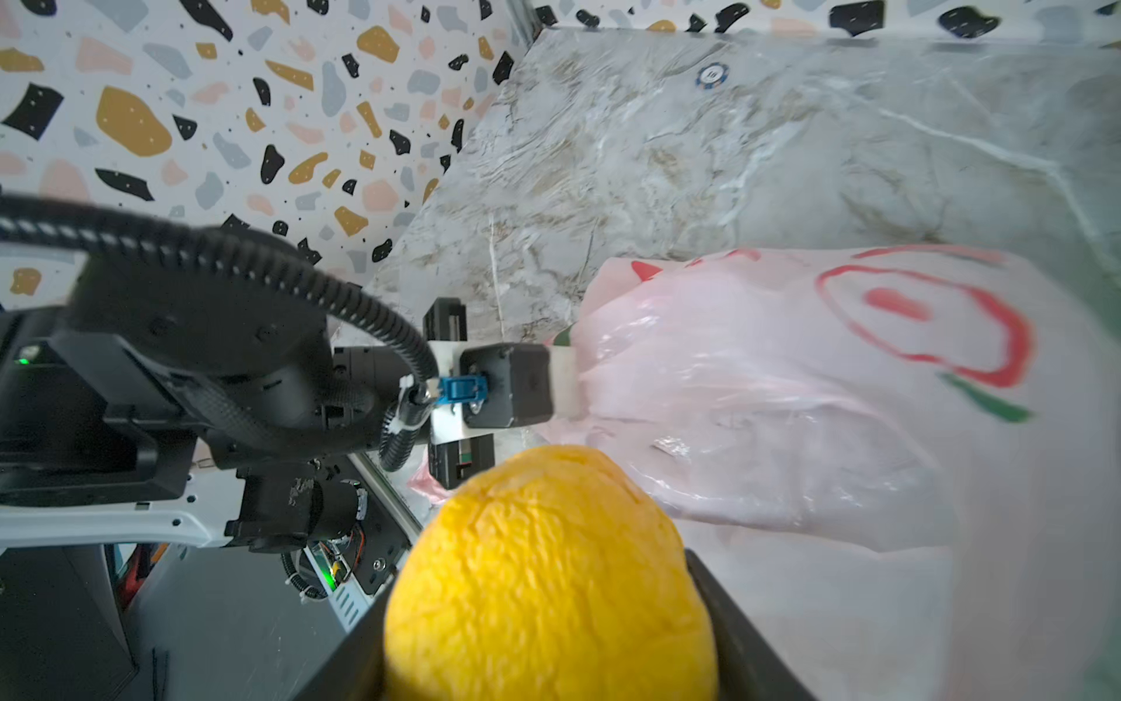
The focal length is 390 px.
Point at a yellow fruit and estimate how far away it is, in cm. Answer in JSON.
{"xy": [547, 576], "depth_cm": 5.6}
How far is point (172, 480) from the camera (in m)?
0.19
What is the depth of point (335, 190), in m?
0.63
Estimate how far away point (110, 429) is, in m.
0.18
